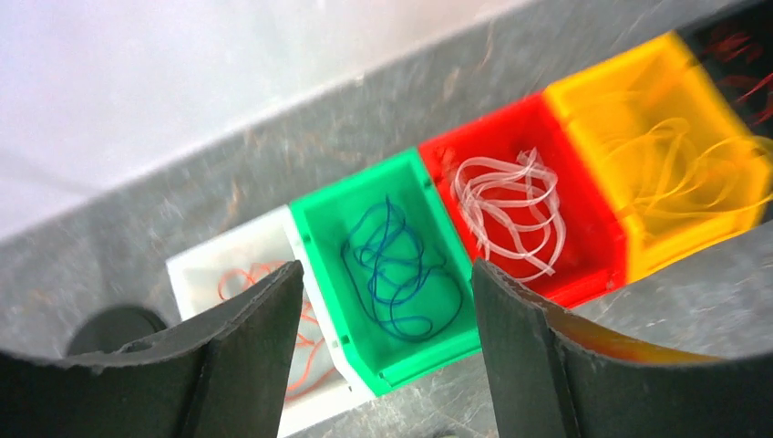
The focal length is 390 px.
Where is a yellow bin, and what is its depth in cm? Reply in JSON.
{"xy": [677, 161], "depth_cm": 36.8}
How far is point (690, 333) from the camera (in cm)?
35.5
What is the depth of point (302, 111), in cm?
44.8
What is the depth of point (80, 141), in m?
0.376
